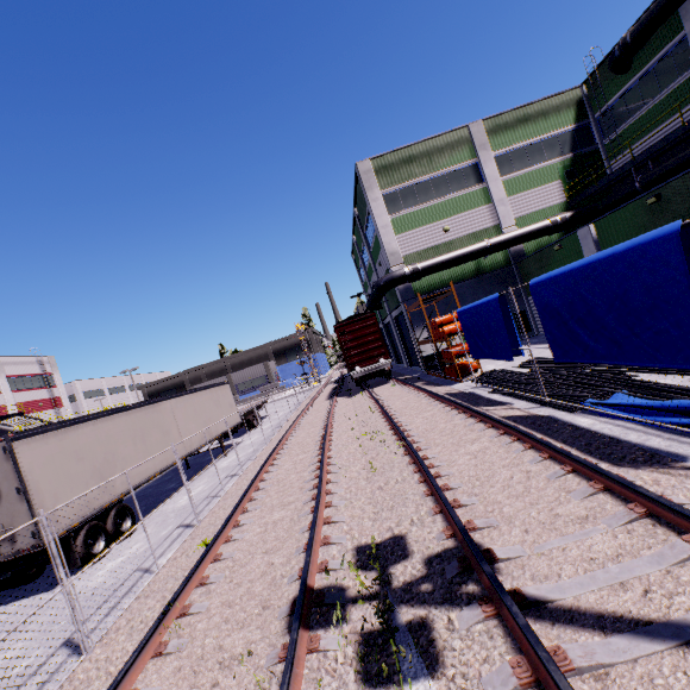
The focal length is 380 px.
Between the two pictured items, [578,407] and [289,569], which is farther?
[578,407]

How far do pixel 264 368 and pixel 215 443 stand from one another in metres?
49.5

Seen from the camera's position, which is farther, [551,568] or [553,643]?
[551,568]

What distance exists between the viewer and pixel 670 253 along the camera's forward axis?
5088mm

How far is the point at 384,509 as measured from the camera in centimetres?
673

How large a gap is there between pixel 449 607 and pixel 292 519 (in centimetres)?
422

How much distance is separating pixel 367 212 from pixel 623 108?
55.9ft

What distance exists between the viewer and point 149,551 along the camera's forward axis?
30.0 feet

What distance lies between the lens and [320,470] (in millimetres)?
9372

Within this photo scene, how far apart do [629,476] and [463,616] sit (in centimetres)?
320

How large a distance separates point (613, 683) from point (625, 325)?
5.21 meters

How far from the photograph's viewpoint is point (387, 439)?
11096 millimetres

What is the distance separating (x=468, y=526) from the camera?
5086 millimetres

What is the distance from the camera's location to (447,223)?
26576 mm

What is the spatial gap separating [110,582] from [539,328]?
86.6ft

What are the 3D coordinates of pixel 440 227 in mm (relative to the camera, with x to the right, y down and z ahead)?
(6582, -8024, 26574)

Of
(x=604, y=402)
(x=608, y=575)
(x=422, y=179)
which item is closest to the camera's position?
(x=608, y=575)

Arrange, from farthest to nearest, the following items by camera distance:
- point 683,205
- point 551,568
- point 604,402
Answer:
point 683,205 → point 604,402 → point 551,568

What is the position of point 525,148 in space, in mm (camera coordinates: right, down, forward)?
(12347, -13454, 26746)

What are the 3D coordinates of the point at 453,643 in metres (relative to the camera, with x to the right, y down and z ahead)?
(1.02, 2.80, 3.49)

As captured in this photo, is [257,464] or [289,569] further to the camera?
[257,464]

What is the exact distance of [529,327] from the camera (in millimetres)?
26108

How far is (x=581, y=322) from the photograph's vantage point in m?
7.39
